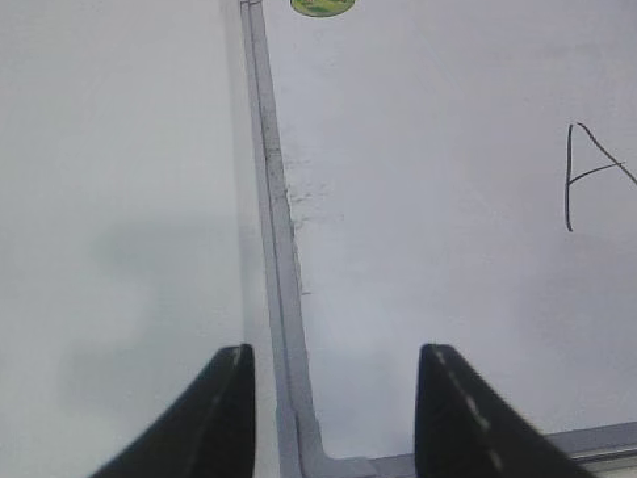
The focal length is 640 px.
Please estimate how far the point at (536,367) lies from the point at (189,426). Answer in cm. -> The distance from the point at (536,367) to the point at (189,426) is 27.9 centimeters.
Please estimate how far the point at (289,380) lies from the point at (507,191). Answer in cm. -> The distance from the point at (289,380) to the point at (507,191) is 18.3 centimeters.
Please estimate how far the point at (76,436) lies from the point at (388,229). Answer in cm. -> The distance from the point at (76,436) to the point at (388,229) is 20.3 centimeters.
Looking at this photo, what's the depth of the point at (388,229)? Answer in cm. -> Judging by eye, the point at (388,229) is 39.2 centimeters from the camera.
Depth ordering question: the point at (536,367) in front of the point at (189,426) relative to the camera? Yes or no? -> no
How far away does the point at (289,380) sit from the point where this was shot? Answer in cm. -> Judging by eye, the point at (289,380) is 33.5 centimeters from the camera.
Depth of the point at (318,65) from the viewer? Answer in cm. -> The depth at the point at (318,65) is 49.4 centimeters.
